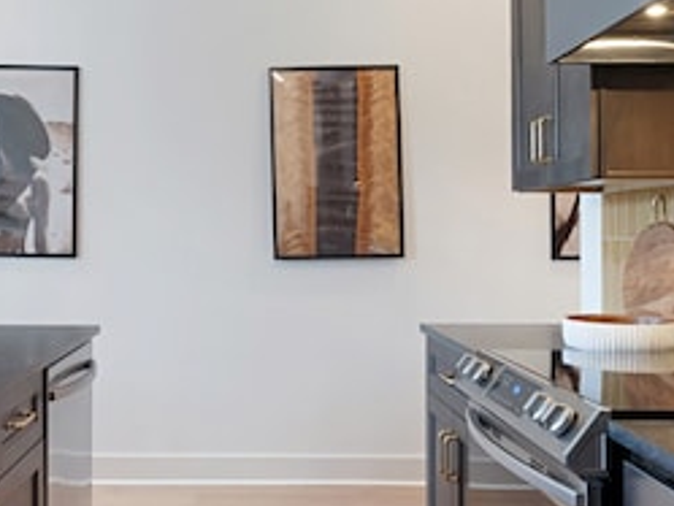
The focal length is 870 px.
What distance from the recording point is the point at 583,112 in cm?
232

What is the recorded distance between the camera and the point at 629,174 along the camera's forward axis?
2277 mm

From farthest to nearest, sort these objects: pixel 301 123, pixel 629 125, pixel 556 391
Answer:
1. pixel 301 123
2. pixel 629 125
3. pixel 556 391

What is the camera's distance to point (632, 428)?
4.59ft

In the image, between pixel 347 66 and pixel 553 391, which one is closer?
pixel 553 391

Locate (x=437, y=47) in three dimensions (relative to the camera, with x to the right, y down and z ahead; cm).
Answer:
(46, -98, 421)

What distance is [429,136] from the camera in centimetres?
420

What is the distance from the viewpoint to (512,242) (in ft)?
14.0

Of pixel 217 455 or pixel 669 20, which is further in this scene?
pixel 217 455

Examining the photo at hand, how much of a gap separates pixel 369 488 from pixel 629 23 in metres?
2.84

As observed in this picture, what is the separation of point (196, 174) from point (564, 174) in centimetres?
212

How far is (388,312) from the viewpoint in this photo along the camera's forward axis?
420cm

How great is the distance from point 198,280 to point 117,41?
121 cm

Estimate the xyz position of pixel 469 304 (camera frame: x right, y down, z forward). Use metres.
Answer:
(0.62, 0.24, 4.23)

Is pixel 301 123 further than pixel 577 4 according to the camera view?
Yes

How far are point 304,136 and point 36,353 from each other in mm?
2192

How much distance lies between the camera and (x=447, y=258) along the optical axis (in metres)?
4.22

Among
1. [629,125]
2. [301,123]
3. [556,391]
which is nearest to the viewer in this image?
[556,391]

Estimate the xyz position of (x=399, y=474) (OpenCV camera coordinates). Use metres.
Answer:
(0.28, 1.06, 4.20)

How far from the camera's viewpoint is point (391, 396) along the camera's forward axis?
4198 mm

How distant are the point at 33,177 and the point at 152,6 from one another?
1001 mm

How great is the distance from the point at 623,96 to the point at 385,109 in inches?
77.2

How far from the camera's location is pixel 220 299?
4129mm
